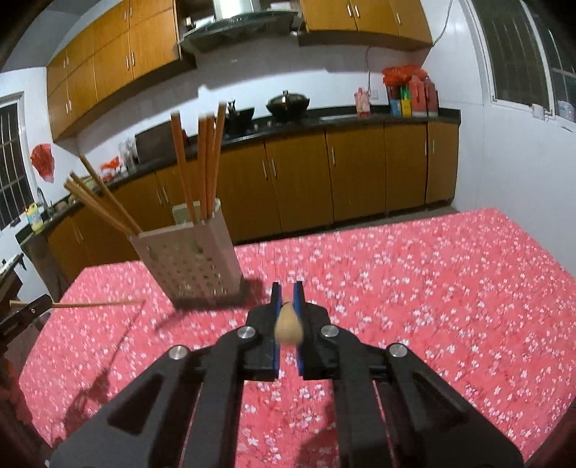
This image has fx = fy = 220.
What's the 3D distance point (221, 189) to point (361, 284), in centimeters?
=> ~124.9 cm
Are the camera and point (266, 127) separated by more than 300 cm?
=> No
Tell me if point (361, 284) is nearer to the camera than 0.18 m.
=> No
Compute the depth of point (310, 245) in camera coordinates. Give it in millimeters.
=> ~409 mm
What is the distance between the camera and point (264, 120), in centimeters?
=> ~166.6 cm
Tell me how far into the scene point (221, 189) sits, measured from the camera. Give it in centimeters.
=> ~137.2 cm
